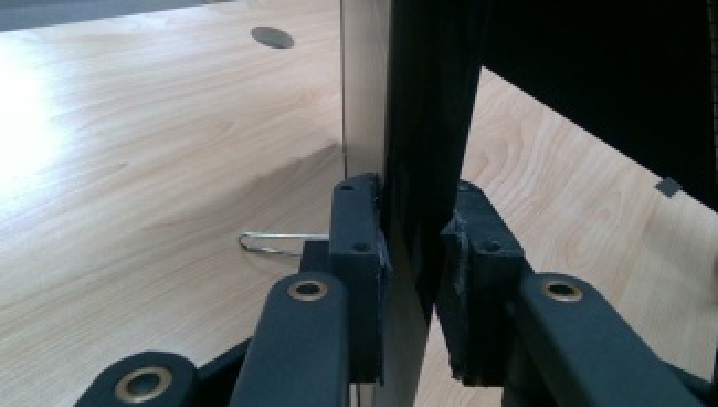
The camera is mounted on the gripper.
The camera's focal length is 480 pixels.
<question>33 inches: is point 708,308 farther than that from the camera?</question>
<answer>no</answer>
<question>In this picture, how far from the camera is point 111,76? Give it in inches. Roughly is fine. Number only.</question>
<answer>16</answer>
<question>If I'm looking through this camera, how far away is point 590,111? Give it in inches. Roughly is fine. Number only.</question>
<answer>37</answer>
<question>Is point 177,23 more distant from the camera than 9 inches?</question>
<answer>yes</answer>
<question>By how much does the camera's distance to point 275,1 exceed its distance to point 188,328? Give it in inches. Roughly is fine. Number only.</question>
<answer>13</answer>
<question>What's the camera's distance to point 423,259? Give it in inches. Roughly is fine. Number only.</question>
<answer>4</answer>
<question>Measure the straight-line distance from point 188,328 to point 708,308. Give it in inches. Roughly is fine. Number only.</question>
<answer>17</answer>
